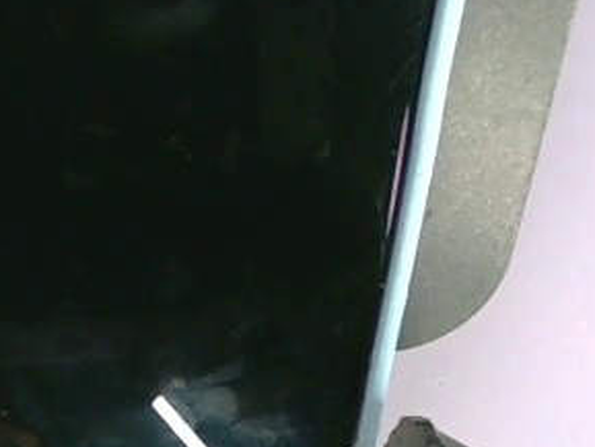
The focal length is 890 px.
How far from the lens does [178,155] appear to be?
0.337ft

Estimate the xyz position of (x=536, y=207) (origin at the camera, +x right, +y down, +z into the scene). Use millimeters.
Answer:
(131, -7, 534)

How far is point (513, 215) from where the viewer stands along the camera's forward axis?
5.02 inches

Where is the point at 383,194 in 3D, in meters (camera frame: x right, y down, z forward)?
(0.010, -0.003, 0.109)

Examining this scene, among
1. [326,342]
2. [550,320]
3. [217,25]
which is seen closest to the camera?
[217,25]

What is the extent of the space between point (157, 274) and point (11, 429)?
31 millimetres

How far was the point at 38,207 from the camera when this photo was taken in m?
0.102

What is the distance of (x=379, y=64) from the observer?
0.101 metres

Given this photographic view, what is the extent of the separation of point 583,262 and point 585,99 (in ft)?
0.290

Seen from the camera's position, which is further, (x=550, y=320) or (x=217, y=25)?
(x=550, y=320)

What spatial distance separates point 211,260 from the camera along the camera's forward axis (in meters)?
0.110

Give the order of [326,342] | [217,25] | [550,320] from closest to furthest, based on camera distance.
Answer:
[217,25], [326,342], [550,320]

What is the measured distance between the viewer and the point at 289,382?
0.119 meters

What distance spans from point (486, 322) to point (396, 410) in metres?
0.076

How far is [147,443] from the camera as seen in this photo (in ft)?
0.394

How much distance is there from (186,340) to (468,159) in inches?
1.72

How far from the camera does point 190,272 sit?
0.361 feet

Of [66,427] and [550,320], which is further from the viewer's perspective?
[550,320]

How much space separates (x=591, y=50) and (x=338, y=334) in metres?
0.450

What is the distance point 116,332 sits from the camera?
0.367ft

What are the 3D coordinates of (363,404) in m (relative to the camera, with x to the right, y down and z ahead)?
(0.009, 0.025, 0.123)
